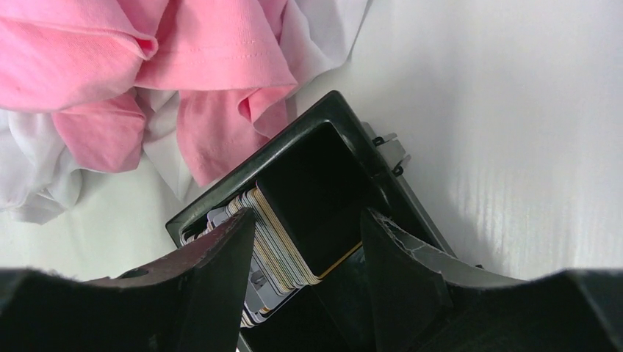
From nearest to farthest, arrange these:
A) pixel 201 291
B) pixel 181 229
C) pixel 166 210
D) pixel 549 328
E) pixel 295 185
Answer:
pixel 549 328, pixel 201 291, pixel 295 185, pixel 181 229, pixel 166 210

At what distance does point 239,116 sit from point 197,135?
0.102ft

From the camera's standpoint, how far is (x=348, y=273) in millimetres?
160

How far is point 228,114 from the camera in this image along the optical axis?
0.21m

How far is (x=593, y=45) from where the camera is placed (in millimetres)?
158

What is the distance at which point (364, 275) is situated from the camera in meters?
0.16

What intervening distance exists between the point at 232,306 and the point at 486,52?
0.18 meters

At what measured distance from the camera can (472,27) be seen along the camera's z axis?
0.575 feet

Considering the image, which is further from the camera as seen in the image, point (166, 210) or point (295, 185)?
point (166, 210)

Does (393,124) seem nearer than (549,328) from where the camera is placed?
No

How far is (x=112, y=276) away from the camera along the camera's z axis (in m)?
0.32

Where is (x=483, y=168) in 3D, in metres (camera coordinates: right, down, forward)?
(0.101, -0.005, 0.185)

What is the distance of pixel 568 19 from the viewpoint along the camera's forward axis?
0.525 ft

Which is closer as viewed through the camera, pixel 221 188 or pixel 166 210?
pixel 221 188

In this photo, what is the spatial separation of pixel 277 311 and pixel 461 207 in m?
0.12

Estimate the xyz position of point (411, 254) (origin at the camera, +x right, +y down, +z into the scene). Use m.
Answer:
(0.028, 0.022, 0.088)

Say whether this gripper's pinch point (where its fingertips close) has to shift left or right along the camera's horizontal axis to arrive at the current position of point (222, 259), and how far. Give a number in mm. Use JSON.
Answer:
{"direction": "left", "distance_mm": 24}

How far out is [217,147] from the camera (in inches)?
8.61

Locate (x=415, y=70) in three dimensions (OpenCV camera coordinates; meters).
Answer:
(0.063, -0.064, 0.189)

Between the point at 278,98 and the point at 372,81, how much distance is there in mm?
63

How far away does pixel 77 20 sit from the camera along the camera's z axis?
0.13m

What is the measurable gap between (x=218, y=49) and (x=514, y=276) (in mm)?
210

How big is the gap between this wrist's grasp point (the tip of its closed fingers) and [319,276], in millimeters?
31

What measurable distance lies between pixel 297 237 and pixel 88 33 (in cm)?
12.7

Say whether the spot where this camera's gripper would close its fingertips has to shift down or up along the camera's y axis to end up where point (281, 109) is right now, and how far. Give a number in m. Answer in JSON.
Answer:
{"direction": "up", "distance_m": 0.061}

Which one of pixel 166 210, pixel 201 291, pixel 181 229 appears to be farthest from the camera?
pixel 166 210

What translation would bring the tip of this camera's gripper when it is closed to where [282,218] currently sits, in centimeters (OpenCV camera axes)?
(-1.1, 0.3, 0.2)
